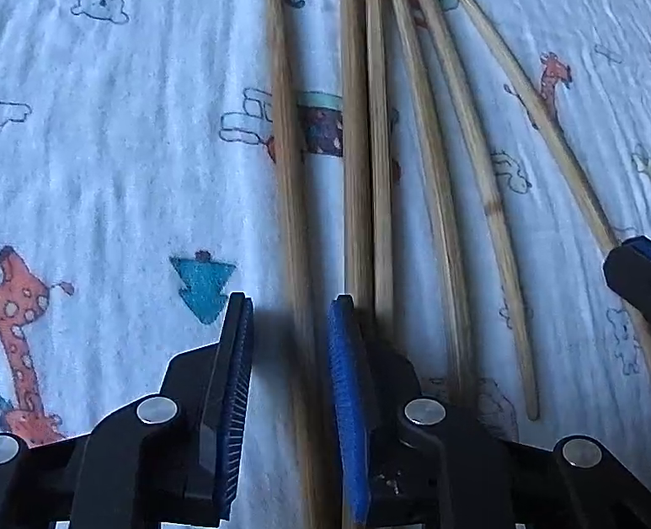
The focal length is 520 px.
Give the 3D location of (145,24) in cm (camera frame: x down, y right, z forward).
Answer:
(-7.6, -5.8, 14.7)

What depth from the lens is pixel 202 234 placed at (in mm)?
136

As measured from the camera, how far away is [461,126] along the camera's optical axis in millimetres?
172

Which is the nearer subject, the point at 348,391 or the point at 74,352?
the point at 348,391

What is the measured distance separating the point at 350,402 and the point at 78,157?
99 mm

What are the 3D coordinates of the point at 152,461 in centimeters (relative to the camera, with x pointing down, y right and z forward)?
(2.9, -2.4, 6.8)

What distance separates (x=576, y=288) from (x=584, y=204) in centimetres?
3.5

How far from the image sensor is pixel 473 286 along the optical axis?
0.16 m

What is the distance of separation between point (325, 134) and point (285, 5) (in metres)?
0.05

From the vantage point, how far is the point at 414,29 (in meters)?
0.17

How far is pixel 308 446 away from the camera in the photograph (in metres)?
0.13

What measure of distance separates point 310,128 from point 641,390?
15.8 centimetres

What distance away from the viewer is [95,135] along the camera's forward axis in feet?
0.44

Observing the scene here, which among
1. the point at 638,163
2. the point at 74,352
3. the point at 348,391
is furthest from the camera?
the point at 638,163

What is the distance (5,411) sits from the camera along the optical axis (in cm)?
10.7

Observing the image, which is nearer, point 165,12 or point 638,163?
point 165,12

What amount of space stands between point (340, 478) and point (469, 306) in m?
0.06

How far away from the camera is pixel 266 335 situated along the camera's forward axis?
0.13m

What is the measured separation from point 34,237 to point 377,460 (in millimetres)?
101

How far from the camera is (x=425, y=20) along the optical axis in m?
0.19

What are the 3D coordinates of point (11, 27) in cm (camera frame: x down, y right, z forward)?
(-7.3, -10.1, 13.2)

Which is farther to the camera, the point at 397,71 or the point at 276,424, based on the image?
the point at 397,71

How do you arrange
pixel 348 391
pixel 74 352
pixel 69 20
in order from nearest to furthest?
pixel 348 391 < pixel 74 352 < pixel 69 20
